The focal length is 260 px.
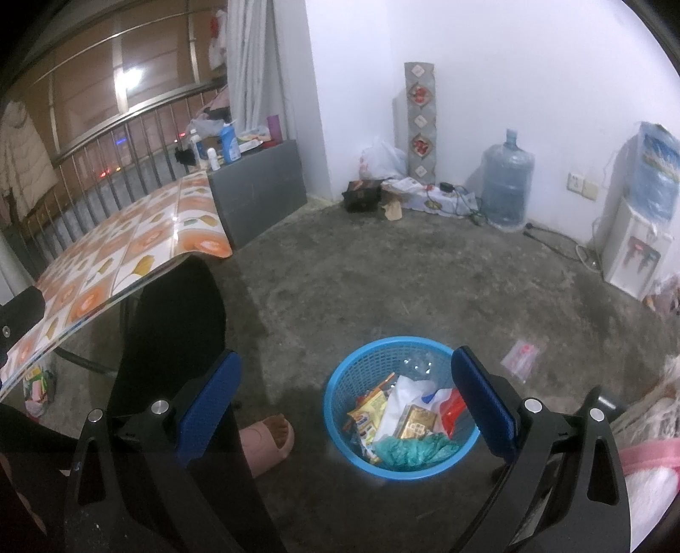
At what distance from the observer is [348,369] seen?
15.30 inches

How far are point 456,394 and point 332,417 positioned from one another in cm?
18.6

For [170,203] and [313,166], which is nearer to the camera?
[170,203]

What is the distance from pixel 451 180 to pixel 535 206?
485mm

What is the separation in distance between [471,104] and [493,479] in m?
1.414

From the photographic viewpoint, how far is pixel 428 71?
0.915 m

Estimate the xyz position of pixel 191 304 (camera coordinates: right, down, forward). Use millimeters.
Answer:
(-163, 26, 240)

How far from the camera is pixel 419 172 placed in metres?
1.269

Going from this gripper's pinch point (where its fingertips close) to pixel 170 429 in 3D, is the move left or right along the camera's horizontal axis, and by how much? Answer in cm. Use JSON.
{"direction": "left", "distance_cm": 5.6}

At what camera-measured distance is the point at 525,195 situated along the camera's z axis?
925 millimetres

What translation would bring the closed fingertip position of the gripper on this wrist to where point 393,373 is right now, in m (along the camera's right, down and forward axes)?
(0.073, 0.112, 0.262)

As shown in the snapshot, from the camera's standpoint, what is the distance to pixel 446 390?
361mm

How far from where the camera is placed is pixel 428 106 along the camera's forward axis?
3.396ft

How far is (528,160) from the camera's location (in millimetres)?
826

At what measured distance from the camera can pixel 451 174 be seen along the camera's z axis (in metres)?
1.263

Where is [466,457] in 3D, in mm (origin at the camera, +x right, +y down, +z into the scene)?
(230, 344, 379)

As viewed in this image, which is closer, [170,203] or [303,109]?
[170,203]

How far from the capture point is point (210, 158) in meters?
0.874

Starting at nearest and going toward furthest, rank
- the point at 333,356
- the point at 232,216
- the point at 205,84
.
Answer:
1. the point at 333,356
2. the point at 232,216
3. the point at 205,84

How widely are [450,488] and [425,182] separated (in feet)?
4.339

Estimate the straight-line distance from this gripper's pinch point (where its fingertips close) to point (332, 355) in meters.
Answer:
0.523

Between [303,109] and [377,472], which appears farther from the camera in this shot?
[303,109]

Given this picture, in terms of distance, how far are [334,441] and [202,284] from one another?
0.252 meters

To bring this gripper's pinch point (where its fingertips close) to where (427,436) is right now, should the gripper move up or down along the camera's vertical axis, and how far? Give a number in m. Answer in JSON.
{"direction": "down", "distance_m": 0.185}

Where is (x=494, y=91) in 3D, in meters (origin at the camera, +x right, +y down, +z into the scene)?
(0.684, -0.867, 0.829)

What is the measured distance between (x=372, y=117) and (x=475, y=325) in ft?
4.063

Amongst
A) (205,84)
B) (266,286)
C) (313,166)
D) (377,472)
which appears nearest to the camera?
(377,472)
